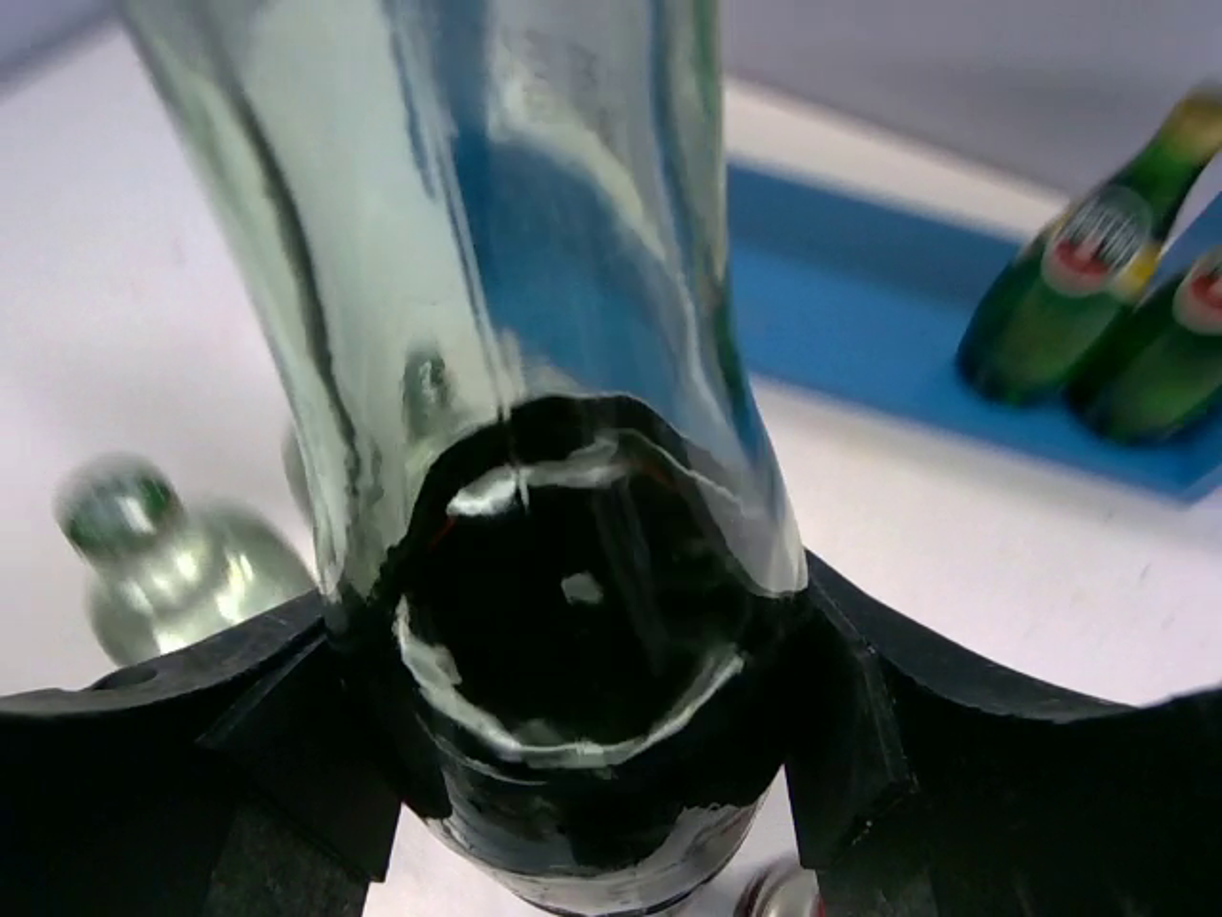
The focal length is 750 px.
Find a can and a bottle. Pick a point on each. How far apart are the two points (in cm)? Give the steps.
Can: at (783, 889), depth ≈ 30.7 cm
Bottle: at (1079, 276), depth ≈ 37.3 cm
Gap across the image ≈ 31.5 cm
Depth gap = 37.3 − 30.7 = 6.6 cm
Straight-line distance = √(gap across the image² + depth gap²) = √(31.5² + 6.6²) = 32.2 cm
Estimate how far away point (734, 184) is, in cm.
55.4
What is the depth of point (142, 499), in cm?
19.8
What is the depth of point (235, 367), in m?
0.428
